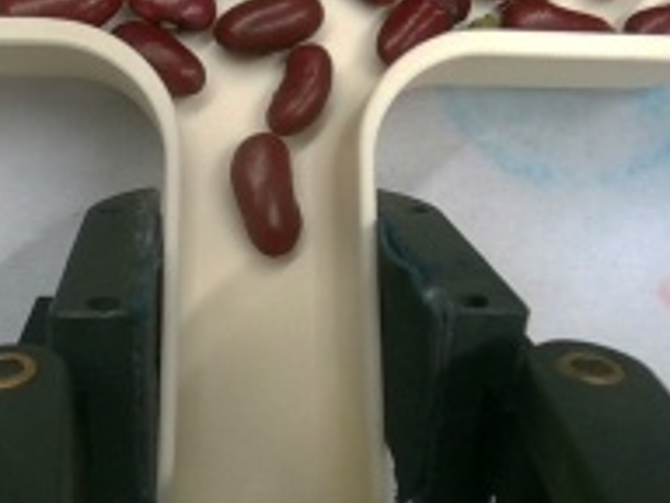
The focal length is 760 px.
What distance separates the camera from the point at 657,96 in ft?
0.416

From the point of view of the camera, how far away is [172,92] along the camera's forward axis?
0.097 meters

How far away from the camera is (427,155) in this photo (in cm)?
11.7

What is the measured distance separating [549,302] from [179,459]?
0.060 meters

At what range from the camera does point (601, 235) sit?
0.122 meters

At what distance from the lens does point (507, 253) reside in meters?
0.118

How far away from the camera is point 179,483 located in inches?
3.61

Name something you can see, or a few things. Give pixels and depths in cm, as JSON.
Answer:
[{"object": "dustpan handle", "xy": [270, 424], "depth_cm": 9.5}]

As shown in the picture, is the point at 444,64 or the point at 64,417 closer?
the point at 64,417

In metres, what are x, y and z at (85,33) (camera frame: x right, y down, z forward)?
(-0.027, -0.024, 0.081)

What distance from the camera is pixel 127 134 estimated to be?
105 mm

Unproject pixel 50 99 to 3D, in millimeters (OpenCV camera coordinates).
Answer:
(-41, -22, 106)

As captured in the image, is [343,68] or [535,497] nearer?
[535,497]

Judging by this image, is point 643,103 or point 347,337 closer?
point 347,337

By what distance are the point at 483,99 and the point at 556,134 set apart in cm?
1.2

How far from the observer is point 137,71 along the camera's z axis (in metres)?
0.082

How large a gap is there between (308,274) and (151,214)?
27mm
